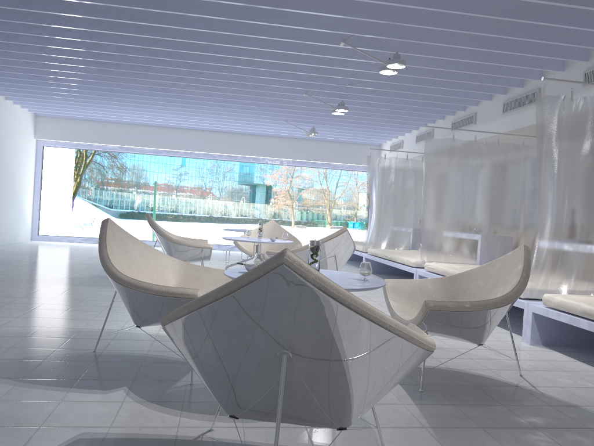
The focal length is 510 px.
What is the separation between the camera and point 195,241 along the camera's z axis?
6.28 m

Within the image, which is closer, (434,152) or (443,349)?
(443,349)

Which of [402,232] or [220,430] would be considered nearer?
[220,430]

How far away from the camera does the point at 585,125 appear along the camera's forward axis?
3.85 meters

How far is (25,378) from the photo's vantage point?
2.40 metres

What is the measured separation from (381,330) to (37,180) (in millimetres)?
10416

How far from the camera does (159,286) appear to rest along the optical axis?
2.39 meters

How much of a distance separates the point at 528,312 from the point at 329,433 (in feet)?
7.90

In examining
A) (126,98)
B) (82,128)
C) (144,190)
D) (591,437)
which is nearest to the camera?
(591,437)

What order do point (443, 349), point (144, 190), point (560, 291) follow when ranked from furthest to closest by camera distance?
point (144, 190) → point (560, 291) → point (443, 349)

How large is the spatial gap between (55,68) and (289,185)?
6.87 metres

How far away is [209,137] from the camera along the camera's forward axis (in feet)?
34.6

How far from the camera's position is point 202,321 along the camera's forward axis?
1407mm

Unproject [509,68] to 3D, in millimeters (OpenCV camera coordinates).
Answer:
(2258, -1635, 5463)

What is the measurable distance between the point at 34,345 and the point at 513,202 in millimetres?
5300

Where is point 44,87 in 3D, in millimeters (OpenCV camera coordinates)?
(-3797, -2036, 7733)

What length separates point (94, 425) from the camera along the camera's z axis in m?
1.94

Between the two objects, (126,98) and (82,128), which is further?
(82,128)

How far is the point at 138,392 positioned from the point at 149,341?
895 mm

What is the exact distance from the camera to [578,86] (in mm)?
4947

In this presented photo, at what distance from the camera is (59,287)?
4947mm

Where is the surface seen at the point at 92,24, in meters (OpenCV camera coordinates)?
(-1.92, -1.87, 4.83)

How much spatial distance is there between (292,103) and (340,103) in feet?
3.66
